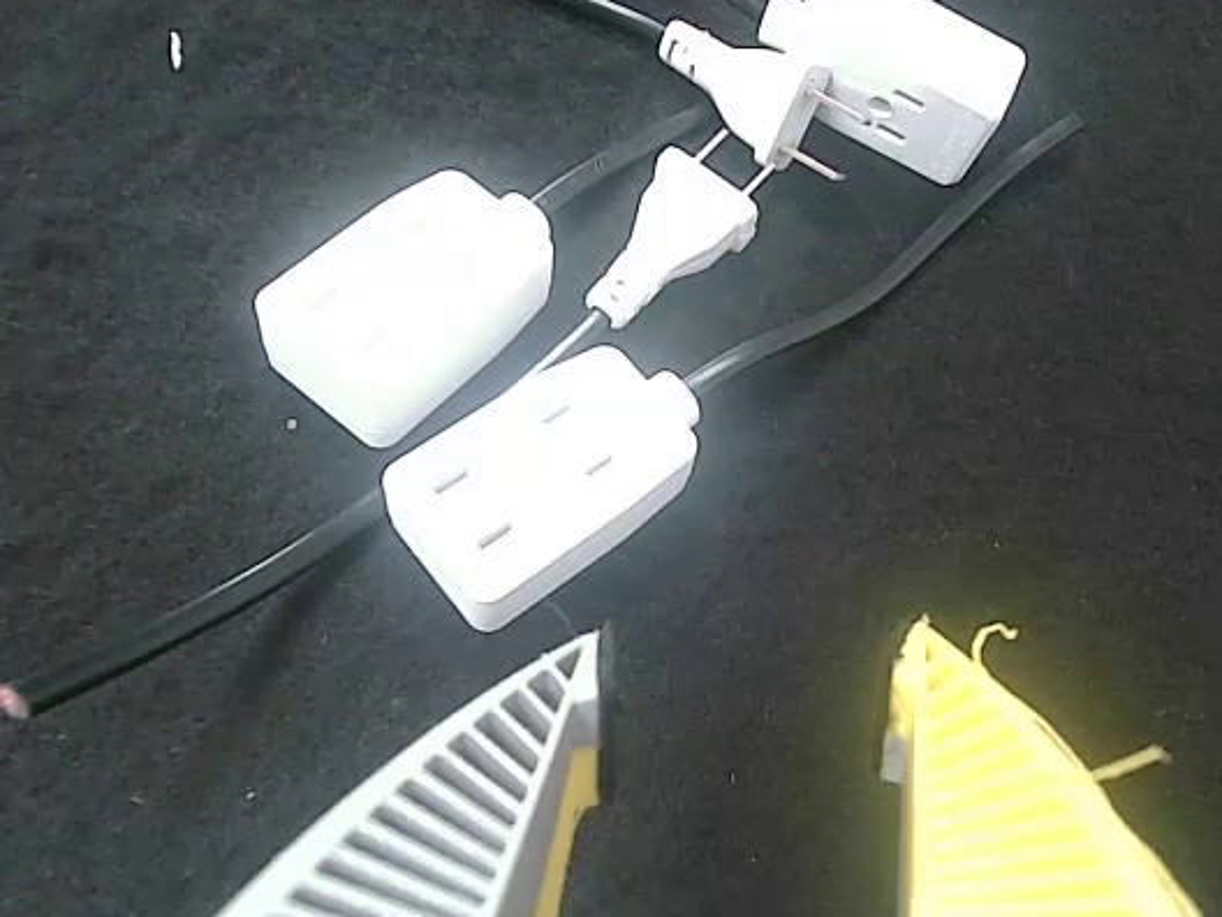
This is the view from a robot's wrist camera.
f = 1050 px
**Question:** How long is the outlet socket from one end to the other, in inches? Answer in JSON.
**Answer:** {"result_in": 2.2}

**Question:** Quick check: width of the outlet socket, in inches? Answer in JSON.
**Answer:** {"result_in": 1.3}

**Question:** Which sits in front relative to the camera, the loose plug or the outlet socket? Answer in JSON.
**Answer:** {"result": "outlet socket"}

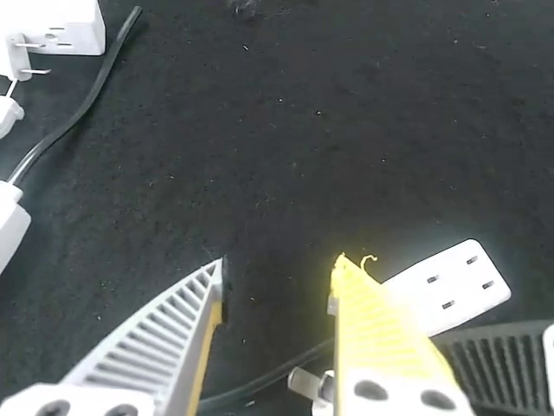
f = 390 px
**Question:** How long is the white outlet strip from one end to the other, in inches? Answer in JSON.
**Answer:** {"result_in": 1.6}

**Question:** Which sits in front relative to the camera, the white outlet strip or the two-prong plug? Answer in JSON.
**Answer:** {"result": "white outlet strip"}

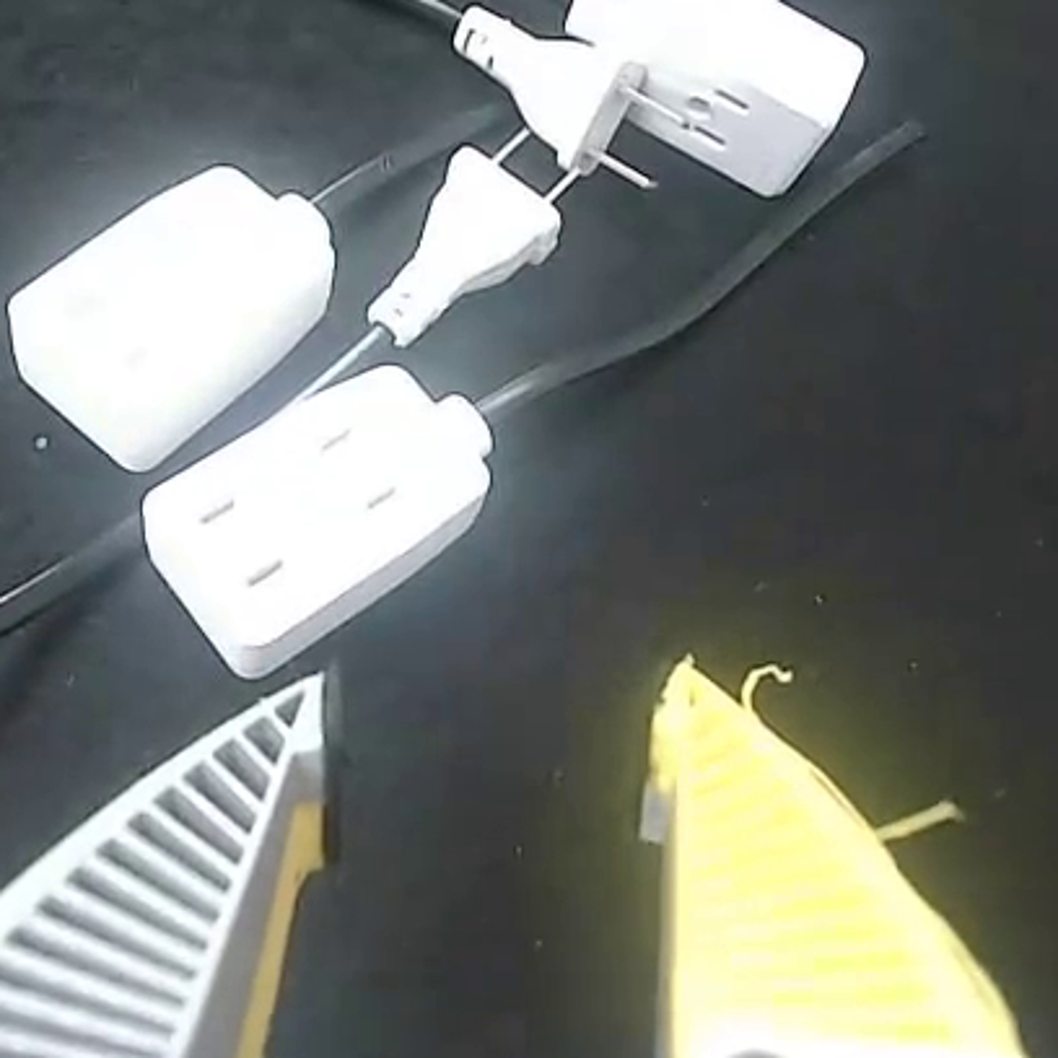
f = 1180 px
**Question:** How long is one of the sockets from one end to the other, in inches? Answer in JSON.
**Answer:** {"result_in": 2.2}

